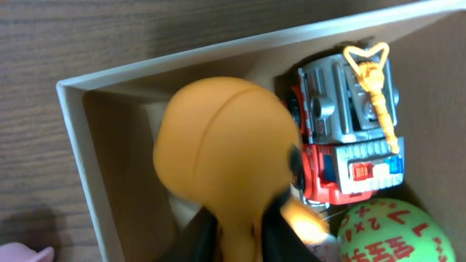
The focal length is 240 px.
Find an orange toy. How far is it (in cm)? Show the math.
Location: (227, 143)
Edge pixels: (158, 135), (288, 195)
Size in the image = √((288 - 158)² + (195 - 135)²) = 143 px
Actual size ≈ 5.1 cm
Distance from the camera = focal length · actual size / size in the image = 240 · 5.1 / 143 = 8.6 cm
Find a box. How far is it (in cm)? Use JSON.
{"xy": [113, 99], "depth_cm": 12.6}
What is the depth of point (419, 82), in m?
0.143
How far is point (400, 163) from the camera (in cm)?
12.5
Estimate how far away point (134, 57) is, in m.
0.187
